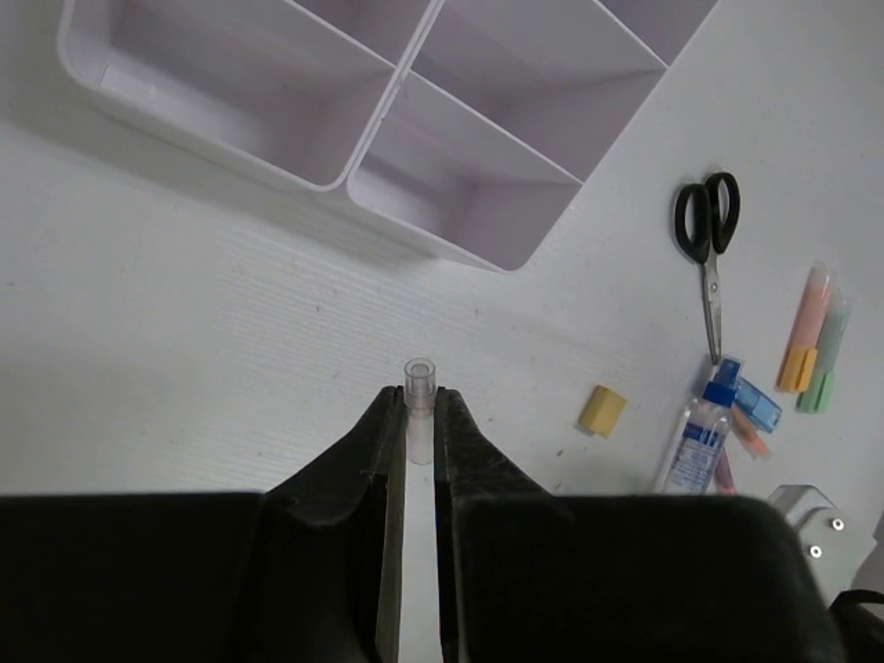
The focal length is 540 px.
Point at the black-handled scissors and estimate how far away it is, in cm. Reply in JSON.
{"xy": [707, 235], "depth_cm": 40.2}
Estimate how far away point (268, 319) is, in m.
0.276
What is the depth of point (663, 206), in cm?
38.6
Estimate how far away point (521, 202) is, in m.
0.267
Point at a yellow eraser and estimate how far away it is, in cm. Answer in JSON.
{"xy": [601, 410], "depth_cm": 38.5}
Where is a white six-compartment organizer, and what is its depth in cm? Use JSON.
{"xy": [477, 221], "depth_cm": 29.6}
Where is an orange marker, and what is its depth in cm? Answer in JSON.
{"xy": [808, 325], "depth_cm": 49.1}
